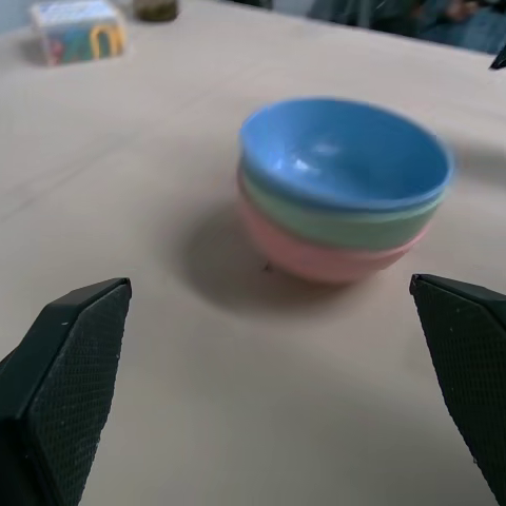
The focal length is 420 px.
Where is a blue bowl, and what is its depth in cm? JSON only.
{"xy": [329, 153], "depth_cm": 32.0}
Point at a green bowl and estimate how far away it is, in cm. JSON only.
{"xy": [364, 231], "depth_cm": 22.0}
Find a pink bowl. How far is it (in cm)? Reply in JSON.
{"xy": [312, 263], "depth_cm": 23.9}
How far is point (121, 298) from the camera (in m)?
0.095
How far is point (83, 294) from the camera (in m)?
0.082
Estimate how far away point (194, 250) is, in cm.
31.2
